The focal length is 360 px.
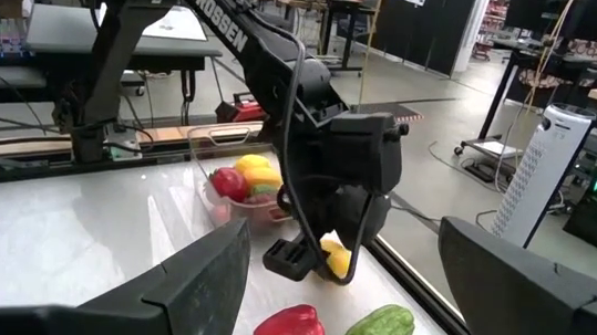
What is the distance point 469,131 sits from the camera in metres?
4.059

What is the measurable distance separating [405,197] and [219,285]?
2652 mm

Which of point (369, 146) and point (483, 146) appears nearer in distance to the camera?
point (369, 146)

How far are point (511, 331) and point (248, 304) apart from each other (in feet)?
1.404

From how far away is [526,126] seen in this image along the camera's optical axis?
11.330 ft

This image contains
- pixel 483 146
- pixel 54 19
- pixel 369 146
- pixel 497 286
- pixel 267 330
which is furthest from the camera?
pixel 483 146

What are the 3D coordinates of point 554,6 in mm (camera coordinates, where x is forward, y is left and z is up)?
(2339, -1723, 1089)

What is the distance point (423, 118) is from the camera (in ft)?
14.059

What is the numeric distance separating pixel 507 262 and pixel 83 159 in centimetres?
77.8

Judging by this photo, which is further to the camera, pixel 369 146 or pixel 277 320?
pixel 277 320

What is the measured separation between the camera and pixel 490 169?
317.4 cm

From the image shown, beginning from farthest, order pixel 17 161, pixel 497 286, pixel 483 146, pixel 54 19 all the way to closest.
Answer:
pixel 483 146 > pixel 54 19 > pixel 17 161 > pixel 497 286

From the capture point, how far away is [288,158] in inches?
14.74

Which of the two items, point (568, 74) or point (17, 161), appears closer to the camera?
point (17, 161)

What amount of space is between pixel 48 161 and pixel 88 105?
20.2 centimetres

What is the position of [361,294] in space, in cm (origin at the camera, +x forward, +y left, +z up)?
(49.7, -8.9, -18.0)

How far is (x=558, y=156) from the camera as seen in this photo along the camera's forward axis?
1.316 metres

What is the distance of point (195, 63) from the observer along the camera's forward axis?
3.995ft

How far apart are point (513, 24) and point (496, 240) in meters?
3.193

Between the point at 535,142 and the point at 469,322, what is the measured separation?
159.1 cm

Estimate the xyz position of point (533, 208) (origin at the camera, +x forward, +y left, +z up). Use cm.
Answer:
(144.4, -98.2, -17.2)

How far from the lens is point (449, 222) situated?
0.099 meters

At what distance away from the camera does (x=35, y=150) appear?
0.741 m
